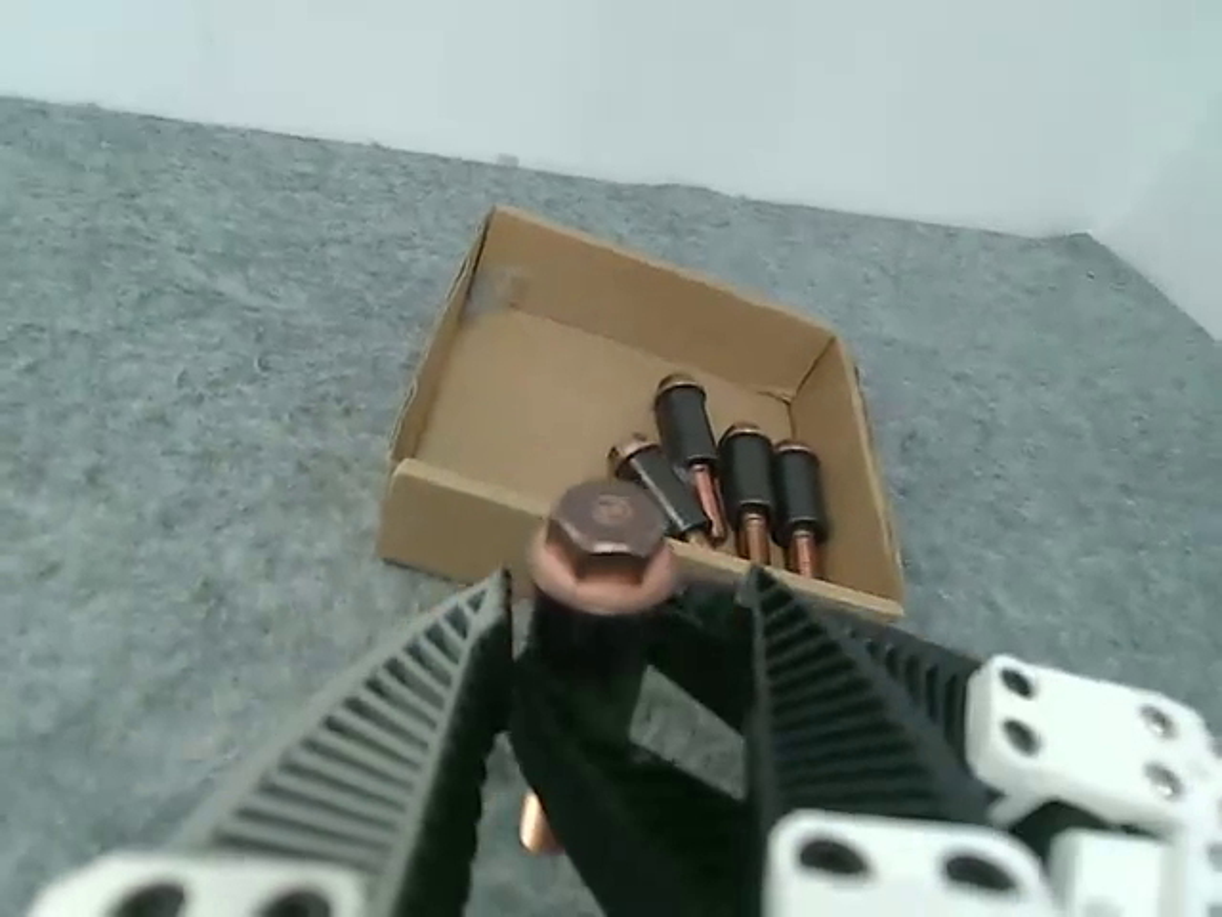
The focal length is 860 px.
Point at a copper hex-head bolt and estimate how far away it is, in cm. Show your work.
Location: (799, 526)
Edge pixels: (778, 508), (825, 508)
Apparent size = 825 - 778 = 47 px
Actual size: about 1.8 cm
Depth = focal length * actual size / apparent size = 860 * 1.8 / 47 = 32.9 cm
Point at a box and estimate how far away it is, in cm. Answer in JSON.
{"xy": [562, 325], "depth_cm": 36.8}
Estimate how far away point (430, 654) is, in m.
0.106
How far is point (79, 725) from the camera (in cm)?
19.9
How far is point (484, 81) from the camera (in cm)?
45.3
